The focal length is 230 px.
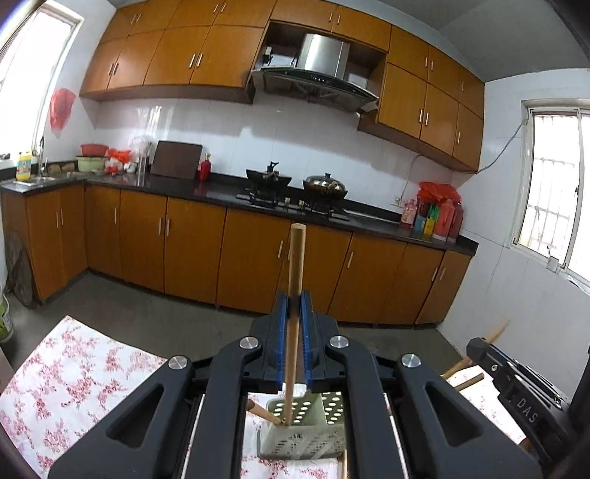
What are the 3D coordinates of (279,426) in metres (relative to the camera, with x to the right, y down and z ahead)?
(-0.015, 0.178, 0.166)

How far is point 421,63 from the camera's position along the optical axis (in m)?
1.216

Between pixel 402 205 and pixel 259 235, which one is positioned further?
pixel 402 205

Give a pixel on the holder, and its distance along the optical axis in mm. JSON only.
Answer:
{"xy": [314, 438], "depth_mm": 187}

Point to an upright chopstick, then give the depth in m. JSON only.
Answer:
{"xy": [293, 321], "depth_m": 0.119}

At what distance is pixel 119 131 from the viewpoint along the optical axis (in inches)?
58.48

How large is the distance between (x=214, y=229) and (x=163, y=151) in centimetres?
92.9

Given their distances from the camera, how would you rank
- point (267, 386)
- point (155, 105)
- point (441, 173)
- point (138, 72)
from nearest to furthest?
point (267, 386) < point (138, 72) < point (155, 105) < point (441, 173)

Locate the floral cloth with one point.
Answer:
(70,373)

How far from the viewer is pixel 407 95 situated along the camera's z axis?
1.307m

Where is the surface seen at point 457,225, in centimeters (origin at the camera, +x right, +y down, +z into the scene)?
(141.6, -12.6, 165.1)

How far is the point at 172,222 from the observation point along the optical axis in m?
1.237

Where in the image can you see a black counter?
[220,185]

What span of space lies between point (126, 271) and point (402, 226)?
2.170m

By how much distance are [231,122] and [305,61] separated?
29.33 inches

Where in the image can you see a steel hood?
[319,69]

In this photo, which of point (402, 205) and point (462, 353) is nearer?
point (462, 353)

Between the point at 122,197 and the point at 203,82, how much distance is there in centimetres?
91.0

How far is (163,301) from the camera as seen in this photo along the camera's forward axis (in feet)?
4.476

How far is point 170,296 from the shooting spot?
1412mm

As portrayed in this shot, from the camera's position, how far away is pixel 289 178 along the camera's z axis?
1.463m

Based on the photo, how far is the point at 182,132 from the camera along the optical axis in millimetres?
1584
